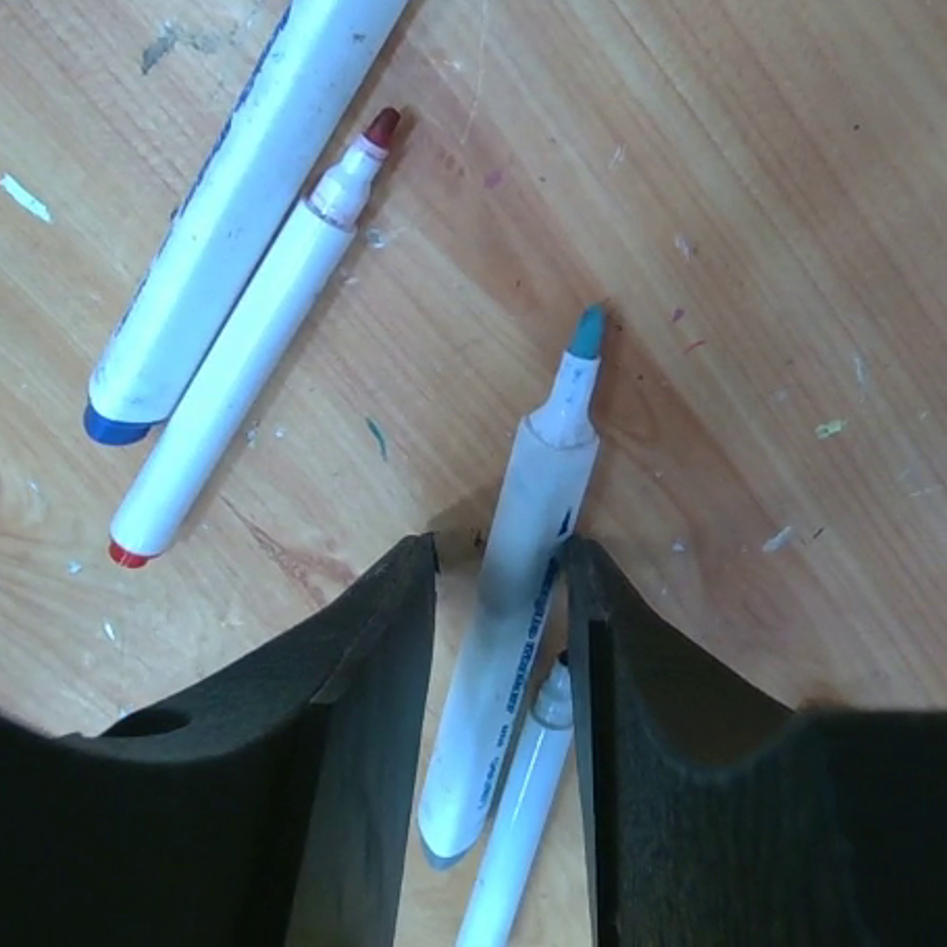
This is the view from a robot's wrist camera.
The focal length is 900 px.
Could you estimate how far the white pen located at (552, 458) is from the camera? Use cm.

13.8 centimetres

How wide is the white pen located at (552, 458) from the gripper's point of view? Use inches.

0.5 inches

